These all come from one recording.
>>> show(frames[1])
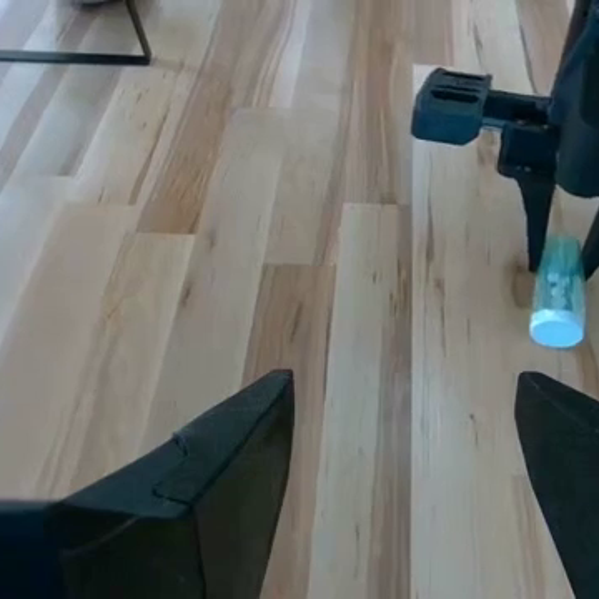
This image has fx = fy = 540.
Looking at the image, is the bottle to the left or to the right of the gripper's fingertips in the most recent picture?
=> right
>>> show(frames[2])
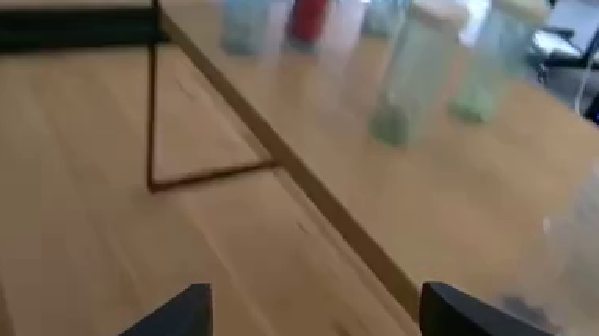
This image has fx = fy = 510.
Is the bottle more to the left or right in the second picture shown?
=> right
